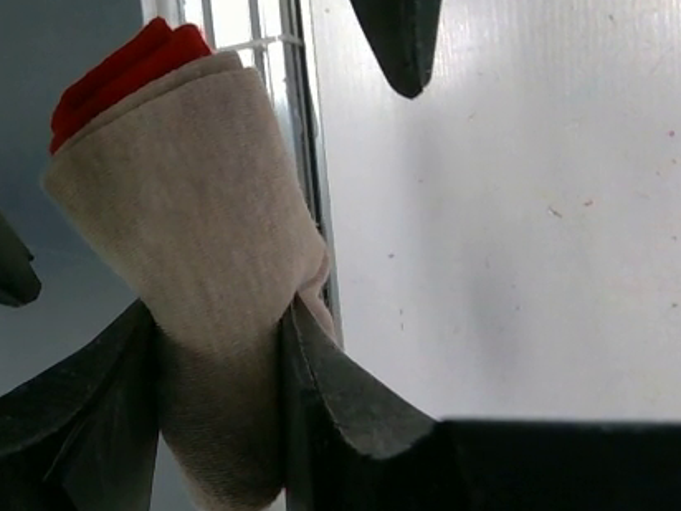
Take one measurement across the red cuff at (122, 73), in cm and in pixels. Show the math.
Real span ≈ 3.2 cm
Opposite edges: (51, 119), (195, 28)
Apparent span = √((195 − 51)² + (119 − 28)²) = 170 px
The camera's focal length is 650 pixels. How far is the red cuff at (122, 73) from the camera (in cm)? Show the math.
Distance = focal length × real span ÷ apparent span = 650 × 3.2 ÷ 170 = 12.2 cm
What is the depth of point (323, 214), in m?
0.351
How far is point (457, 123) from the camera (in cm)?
31.3
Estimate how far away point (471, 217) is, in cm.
31.5
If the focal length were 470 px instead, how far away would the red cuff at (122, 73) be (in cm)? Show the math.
Distance = focal length × real span ÷ apparent span = 470 × 3.2 ÷ 170 = 8.8 cm
